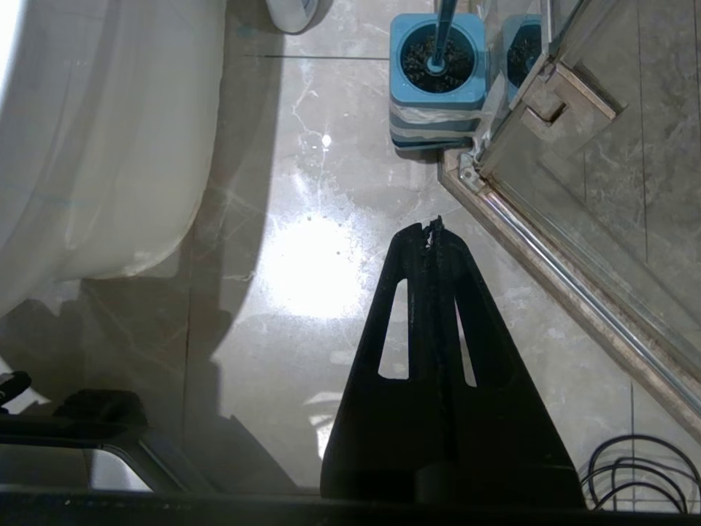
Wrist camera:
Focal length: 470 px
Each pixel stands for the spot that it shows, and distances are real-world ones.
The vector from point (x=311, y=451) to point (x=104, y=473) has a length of 27.1 centimetres.
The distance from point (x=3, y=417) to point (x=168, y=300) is 23.8 centimetres.
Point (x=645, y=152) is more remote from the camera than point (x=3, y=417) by 16.9 centimetres.
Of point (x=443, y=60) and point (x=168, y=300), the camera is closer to point (x=443, y=60).
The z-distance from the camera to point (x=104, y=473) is 36.8 centimetres.
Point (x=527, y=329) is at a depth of 59.7 centimetres.
